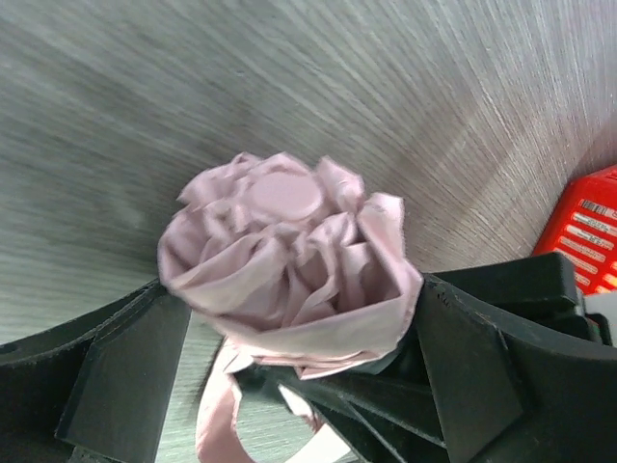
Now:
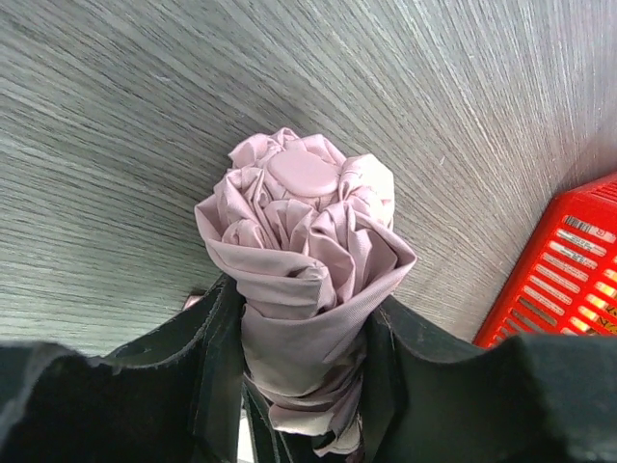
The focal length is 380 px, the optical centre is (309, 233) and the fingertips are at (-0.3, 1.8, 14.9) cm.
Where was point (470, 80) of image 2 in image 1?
[488, 70]
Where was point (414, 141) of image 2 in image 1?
[438, 127]
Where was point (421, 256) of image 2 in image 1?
[445, 236]
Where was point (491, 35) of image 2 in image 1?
[506, 29]
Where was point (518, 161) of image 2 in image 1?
[533, 147]
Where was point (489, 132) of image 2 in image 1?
[506, 119]
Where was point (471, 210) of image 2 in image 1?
[490, 194]
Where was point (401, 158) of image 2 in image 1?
[425, 142]
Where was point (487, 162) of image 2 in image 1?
[504, 147]
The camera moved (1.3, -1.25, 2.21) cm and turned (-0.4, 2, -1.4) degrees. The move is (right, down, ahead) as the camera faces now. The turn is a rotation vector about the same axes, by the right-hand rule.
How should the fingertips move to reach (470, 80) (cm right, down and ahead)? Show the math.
In image 1: (488, 70)
Lens distortion: small
With the camera's turn undone = (488, 70) rotated by (0.4, -2, 1.4) degrees = (476, 74)
Disparity in x = 476 − 470 = 6 px, too small to triangulate
Estimated depth ≈ 18.2 cm
Right of the camera = (x − centre x) × depth ÷ focal length = (470 − 309) × 18.2 ÷ 380 = 7.7 cm
Down from the camera = (y − centre y) × depth ÷ focal length = (80 − 233) × 18.2 ÷ 380 = -7.3 cm
Offset = (right, down, depth) − fingertips = (7.7, -7.3, 18.2) − (-0.3, 1.8, 14.9) = (8.0, -9.1, 3.3) cm
If I closed now, would that point be between the fingertips? no
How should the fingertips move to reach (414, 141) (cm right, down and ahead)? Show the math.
In image 1: (438, 127)
Lens distortion: small
With the camera's turn undone = (438, 127) rotated by (0.4, -2, 1.4) degrees = (426, 128)
Disparity in y = 128 − 141 = -13 px
Pixels from centre = 128 − 233 = -105 px
Depth = (focal length × move down − pixels from centre × move ahead) ÷ disparity = (380 × (-1.25) − (-105) × 2.21) ÷ (-13) = (-475 − (-232.05)) ÷ (-13) = -242.95 ÷ (-13) = 18.7 cm
Right of the camera = (x − centre x) × depth ÷ focal length = (414 − 309) × 18.7 ÷ 380 = 5.2 cm
Down from the camera = (y − centre y) × depth ÷ focal length = (141 − 233) × 18.7 ÷ 380 = -4.5 cm
Offset = (right, down, depth) − fingertips = (5.2, -4.5, 18.7) − (-0.3, 1.8, 14.9) = (5.5, -6.3, 3.8) cm
If I closed now, would that point be between the fingertips? no
